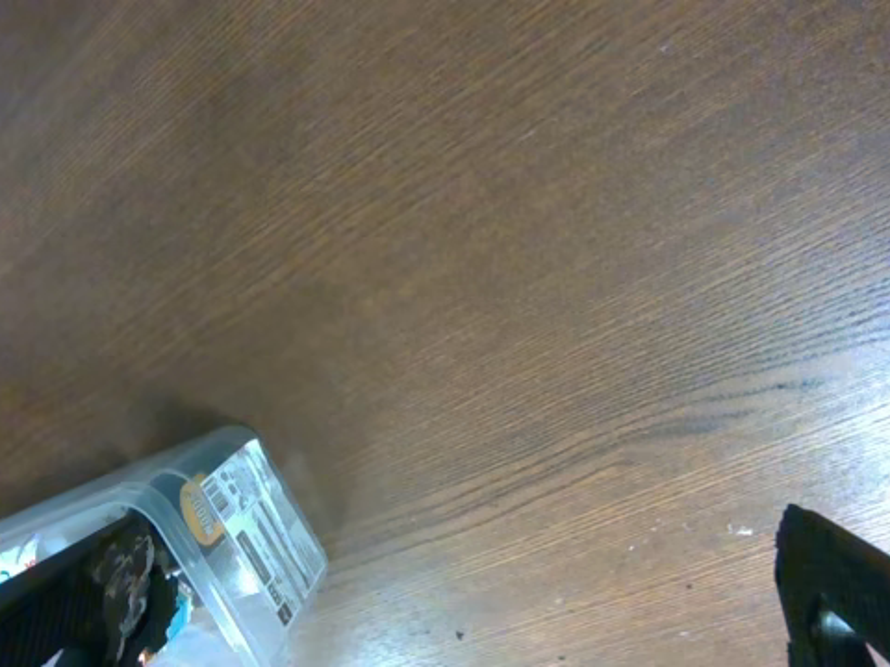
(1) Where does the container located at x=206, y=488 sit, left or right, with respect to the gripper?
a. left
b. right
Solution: a
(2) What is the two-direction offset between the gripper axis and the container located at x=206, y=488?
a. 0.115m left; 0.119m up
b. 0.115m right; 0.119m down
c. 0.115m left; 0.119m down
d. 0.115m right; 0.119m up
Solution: c
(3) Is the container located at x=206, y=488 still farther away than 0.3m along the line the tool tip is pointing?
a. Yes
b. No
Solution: b
